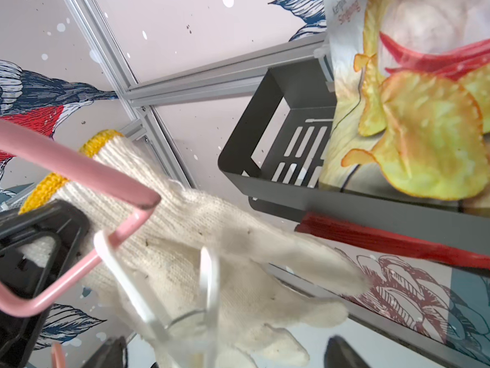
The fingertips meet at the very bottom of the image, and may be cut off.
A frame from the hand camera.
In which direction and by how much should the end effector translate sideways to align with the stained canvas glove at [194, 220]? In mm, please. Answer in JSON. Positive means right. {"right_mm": -14}
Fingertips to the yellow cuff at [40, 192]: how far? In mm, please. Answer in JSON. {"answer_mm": 96}
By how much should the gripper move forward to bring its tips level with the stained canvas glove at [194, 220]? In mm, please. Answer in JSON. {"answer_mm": 46}
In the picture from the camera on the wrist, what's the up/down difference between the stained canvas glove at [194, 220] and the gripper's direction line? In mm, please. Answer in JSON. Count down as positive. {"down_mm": -19}
